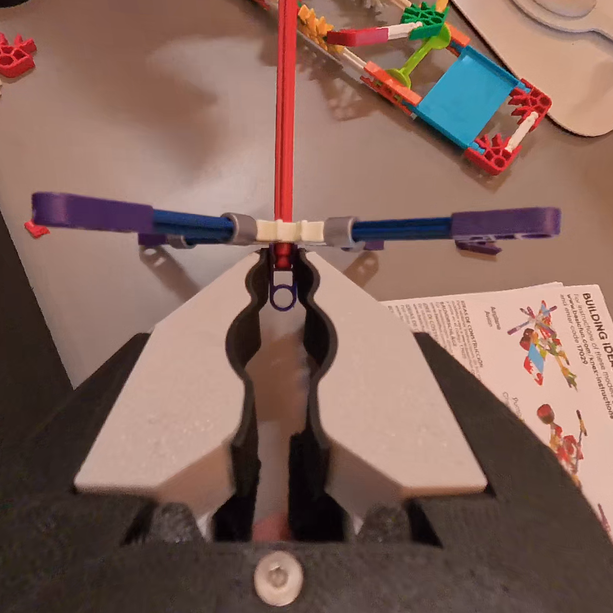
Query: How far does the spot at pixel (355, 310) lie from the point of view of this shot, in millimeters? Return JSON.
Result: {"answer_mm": 102}
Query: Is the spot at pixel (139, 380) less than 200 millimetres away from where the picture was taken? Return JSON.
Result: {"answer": true}
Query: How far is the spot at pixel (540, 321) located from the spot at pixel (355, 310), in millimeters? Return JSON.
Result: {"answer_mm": 140}
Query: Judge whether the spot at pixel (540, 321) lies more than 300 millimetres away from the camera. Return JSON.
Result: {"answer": false}
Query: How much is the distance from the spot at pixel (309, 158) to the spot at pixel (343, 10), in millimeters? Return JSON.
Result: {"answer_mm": 121}
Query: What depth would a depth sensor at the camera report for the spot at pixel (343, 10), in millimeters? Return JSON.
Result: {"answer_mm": 264}
